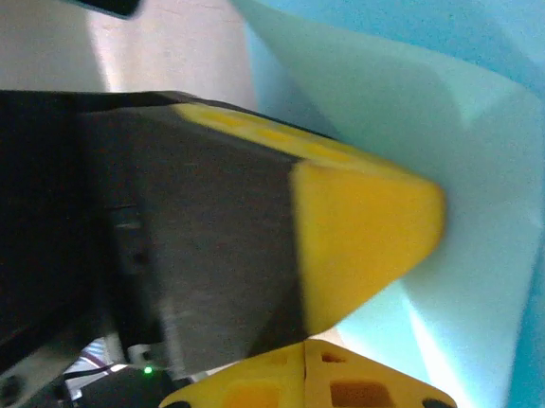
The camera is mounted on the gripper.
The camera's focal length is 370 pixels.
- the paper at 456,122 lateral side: right
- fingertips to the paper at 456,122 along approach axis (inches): 0.6
